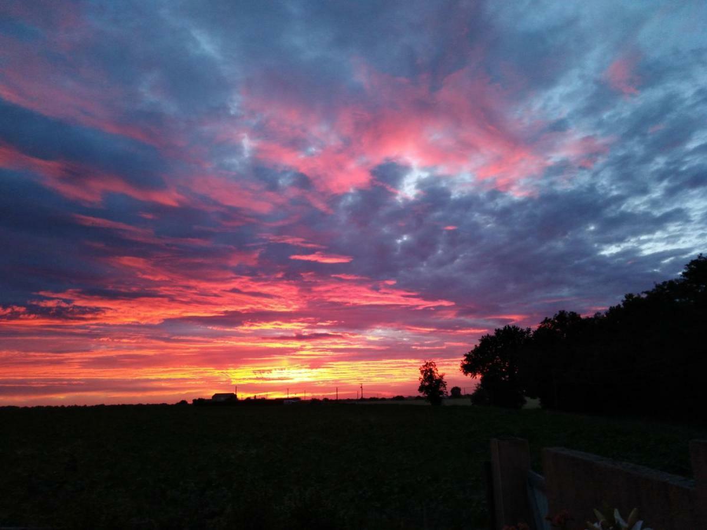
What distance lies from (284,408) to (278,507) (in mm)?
57826

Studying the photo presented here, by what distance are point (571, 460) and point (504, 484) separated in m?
1.46

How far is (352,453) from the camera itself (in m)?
25.2

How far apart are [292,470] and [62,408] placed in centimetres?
5324

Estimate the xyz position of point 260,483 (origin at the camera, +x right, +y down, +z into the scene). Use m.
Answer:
(-3.19, 7.45, 17.84)

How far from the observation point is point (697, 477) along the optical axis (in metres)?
2.92

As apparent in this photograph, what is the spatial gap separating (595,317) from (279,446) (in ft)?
198

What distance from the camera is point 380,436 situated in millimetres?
32500

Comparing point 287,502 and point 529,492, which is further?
point 287,502

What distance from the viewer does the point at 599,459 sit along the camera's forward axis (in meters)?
4.24

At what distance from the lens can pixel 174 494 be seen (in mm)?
16531

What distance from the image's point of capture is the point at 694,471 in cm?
297

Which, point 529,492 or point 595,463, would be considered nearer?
point 595,463

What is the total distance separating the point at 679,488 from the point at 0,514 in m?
16.6

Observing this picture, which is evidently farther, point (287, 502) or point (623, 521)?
point (287, 502)

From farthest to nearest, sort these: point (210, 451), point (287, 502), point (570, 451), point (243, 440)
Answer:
point (243, 440) → point (210, 451) → point (287, 502) → point (570, 451)

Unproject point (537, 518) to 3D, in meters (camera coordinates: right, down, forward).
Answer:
(1.89, 2.62, 5.40)

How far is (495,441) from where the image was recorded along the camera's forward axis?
5883mm

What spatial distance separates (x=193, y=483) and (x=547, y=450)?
1618 centimetres

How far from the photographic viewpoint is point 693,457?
9.68 ft

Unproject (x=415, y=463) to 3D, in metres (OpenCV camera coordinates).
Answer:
(2.60, 8.30, 21.91)

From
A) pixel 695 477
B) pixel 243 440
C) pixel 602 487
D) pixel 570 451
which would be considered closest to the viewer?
pixel 695 477

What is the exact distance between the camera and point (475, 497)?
15.0 m
